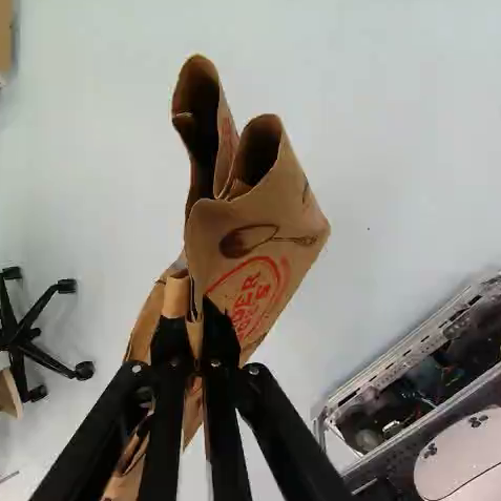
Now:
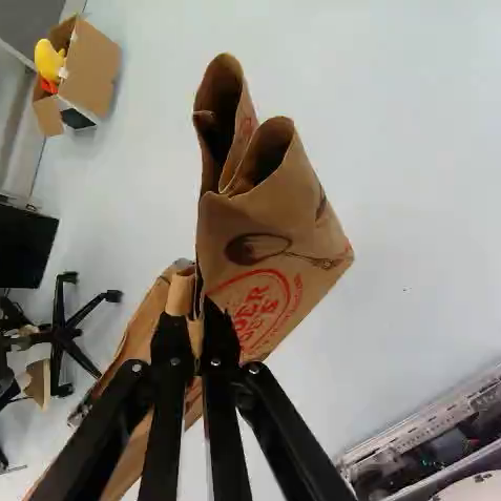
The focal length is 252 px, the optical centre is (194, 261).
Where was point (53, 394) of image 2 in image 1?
[24, 400]
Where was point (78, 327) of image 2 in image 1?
[34, 326]
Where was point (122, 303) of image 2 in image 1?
[77, 291]
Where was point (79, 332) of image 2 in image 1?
[37, 332]
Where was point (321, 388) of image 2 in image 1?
[298, 340]
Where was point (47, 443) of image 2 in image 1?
[33, 447]
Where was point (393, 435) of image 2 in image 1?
[371, 374]
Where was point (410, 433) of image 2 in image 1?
[387, 369]
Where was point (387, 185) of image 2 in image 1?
[342, 116]
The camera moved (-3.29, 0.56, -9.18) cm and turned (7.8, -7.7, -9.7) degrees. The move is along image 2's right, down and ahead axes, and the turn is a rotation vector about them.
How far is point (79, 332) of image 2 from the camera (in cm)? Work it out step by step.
Same point in image 1: (37, 332)
Lens distortion: small
With the camera's turn undone = (37, 332) rotated by (-7.8, 7.7, 9.7) degrees = (64, 339)
Shift in x = 64 − 79 = -15 px
Pixels from centre = 64 − 194 = -130 px
Depth = (focal length × move right − pixels from centre × move ahead) ÷ shift = (252 × (-3.29) − (-130) × (-9.18)) ÷ (-15) = (-829.08 − 1193.4) ÷ (-15) = -2022.48 ÷ (-15) = 134.8 cm
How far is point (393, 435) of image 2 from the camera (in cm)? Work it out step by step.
Same point in image 1: (371, 374)
Lens distortion: too large to triangulate
Depth ≈ 59.7 cm
